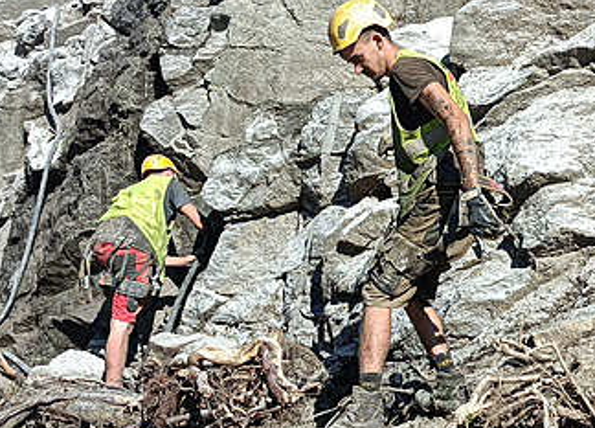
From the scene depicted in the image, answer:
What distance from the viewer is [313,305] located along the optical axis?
7418 mm

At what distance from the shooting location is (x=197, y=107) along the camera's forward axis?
9468 mm

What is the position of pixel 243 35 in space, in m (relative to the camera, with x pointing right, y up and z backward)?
(-0.51, 1.70, -9.51)

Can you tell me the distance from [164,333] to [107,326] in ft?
5.27

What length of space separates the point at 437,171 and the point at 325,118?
11.1ft

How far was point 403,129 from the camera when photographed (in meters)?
5.42

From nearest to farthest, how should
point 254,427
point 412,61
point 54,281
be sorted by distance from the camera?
point 412,61 → point 254,427 → point 54,281

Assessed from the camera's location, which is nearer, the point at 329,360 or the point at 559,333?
the point at 559,333

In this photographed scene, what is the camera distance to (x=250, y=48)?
946 cm

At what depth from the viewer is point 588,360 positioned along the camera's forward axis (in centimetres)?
510

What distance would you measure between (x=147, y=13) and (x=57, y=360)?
4.26m

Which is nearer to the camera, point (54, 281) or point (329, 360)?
point (329, 360)

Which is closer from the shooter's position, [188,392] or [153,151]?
[188,392]

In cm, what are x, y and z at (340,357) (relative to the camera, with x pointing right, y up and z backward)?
(30, -98, -675)

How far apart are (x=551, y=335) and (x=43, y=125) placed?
8.22 metres

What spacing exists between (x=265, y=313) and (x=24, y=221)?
15.6 ft

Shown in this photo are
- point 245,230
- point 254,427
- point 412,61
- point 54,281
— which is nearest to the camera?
point 412,61

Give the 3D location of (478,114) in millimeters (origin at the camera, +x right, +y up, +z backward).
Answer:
(1410, 773, -7624)

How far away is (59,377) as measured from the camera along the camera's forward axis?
8154mm

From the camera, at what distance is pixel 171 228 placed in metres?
8.86

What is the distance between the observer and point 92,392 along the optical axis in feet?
25.0

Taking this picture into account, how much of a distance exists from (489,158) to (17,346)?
5412 mm

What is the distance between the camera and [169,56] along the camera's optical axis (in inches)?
389
